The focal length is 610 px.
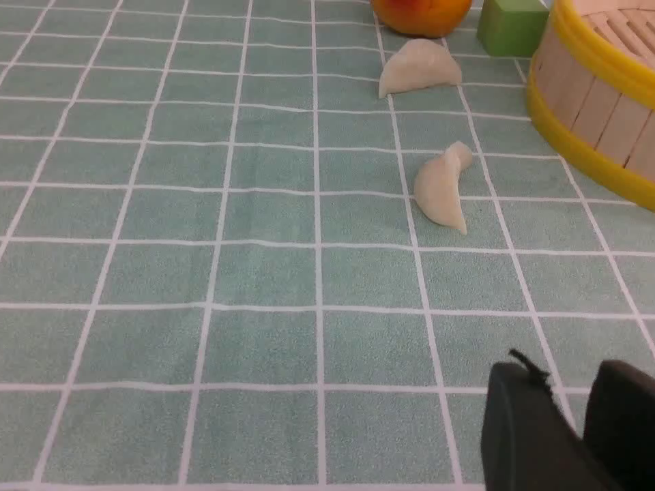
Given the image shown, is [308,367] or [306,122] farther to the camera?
[306,122]

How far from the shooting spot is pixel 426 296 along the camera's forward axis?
0.894ft

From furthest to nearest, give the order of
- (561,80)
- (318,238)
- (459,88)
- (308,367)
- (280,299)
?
(459,88) > (561,80) > (318,238) > (280,299) > (308,367)

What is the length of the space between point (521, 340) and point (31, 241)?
8.70 inches

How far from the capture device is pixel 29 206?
0.976ft

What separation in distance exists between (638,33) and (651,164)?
14.9 centimetres

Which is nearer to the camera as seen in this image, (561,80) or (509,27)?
(561,80)

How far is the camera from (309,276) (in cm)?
27.6

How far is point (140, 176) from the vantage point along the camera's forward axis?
319 mm

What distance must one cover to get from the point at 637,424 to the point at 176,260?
215 mm

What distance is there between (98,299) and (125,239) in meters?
0.037

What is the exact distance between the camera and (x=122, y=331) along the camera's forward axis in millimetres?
249

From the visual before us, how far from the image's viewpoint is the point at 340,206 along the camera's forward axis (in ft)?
1.024

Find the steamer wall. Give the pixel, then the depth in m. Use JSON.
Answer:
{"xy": [633, 143], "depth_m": 0.319}

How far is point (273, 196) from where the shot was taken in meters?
0.315

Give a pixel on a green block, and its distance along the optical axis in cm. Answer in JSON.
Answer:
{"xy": [510, 27], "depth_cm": 42.6}

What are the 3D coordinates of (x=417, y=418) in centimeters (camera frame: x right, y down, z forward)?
(3.3, 6.5, 22.9)

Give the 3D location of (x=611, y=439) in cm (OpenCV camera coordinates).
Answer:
(4.9, 3.4, 10.7)

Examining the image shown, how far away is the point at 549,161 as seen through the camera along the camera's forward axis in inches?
13.87
